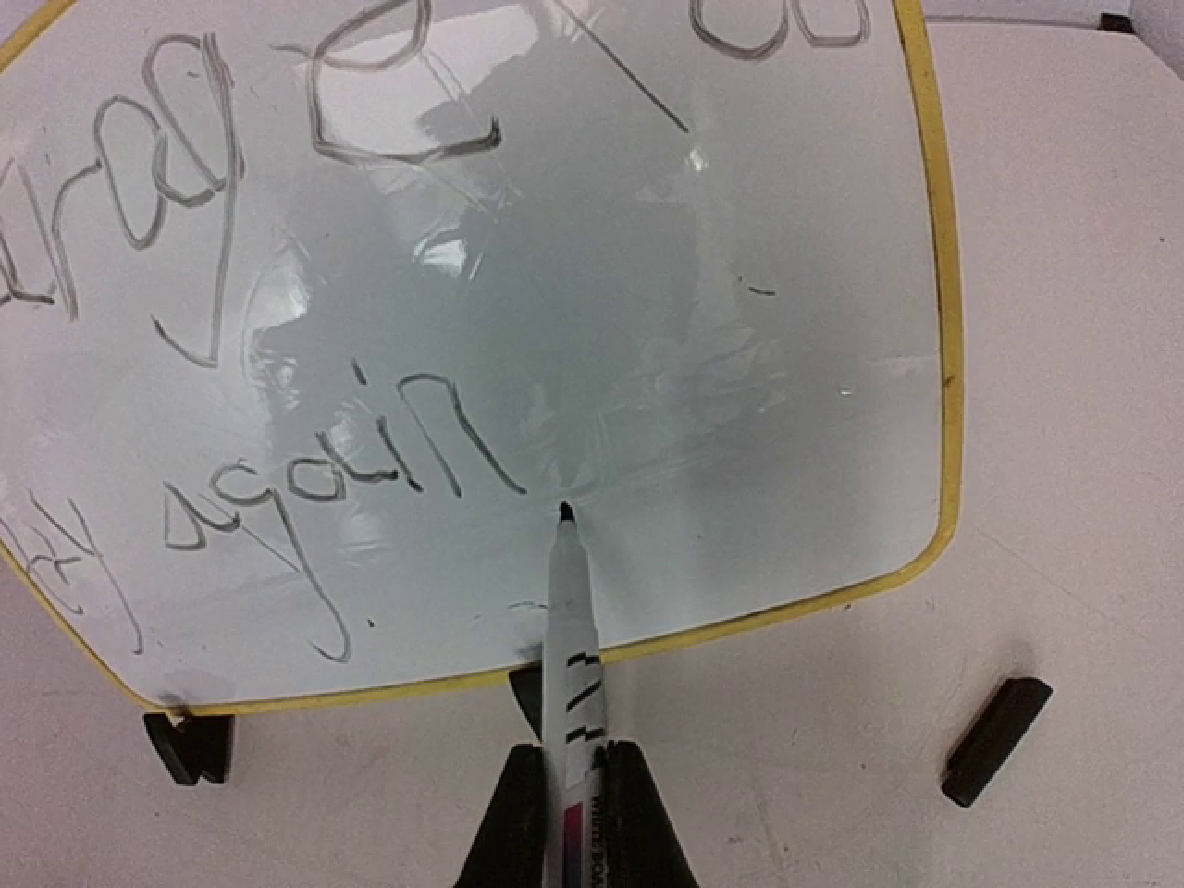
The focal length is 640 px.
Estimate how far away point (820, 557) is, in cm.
15.9
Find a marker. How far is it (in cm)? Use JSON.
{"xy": [574, 674], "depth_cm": 10.1}
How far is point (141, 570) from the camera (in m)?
0.163
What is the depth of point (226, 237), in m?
0.114
